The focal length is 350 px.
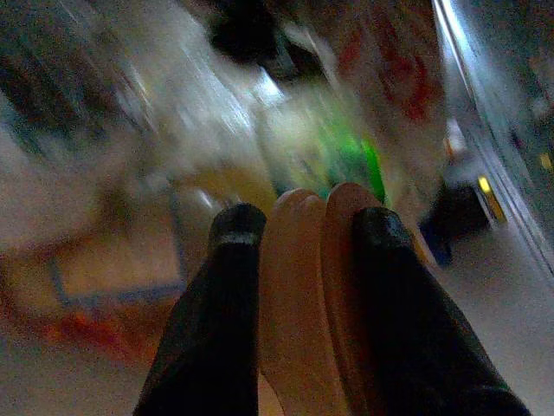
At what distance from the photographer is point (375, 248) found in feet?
0.25

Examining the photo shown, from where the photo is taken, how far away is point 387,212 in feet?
0.30

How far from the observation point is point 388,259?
73mm

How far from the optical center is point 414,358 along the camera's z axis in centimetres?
5.7

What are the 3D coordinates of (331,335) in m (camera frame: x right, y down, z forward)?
(0.010, 0.026, 0.070)

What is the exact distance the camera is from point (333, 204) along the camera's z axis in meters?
0.10

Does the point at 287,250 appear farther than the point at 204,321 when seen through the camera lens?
Yes

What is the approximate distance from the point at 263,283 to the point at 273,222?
1.7cm

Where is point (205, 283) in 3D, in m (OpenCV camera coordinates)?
(-0.014, 0.015, 0.068)

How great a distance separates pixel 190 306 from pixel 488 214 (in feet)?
1.57

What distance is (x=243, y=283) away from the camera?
0.07 metres

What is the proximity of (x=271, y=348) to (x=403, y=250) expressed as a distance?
0.116 ft

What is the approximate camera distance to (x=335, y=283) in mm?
76

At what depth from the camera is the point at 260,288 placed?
83 mm

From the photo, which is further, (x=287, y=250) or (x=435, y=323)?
(x=287, y=250)

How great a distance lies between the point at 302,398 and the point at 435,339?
3.2 centimetres

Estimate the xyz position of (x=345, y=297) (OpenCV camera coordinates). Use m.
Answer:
(0.014, 0.019, 0.075)

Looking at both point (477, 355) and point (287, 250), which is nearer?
point (477, 355)

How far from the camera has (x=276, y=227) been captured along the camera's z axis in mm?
90

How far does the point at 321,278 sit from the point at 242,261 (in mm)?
18

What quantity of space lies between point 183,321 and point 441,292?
4.9 cm
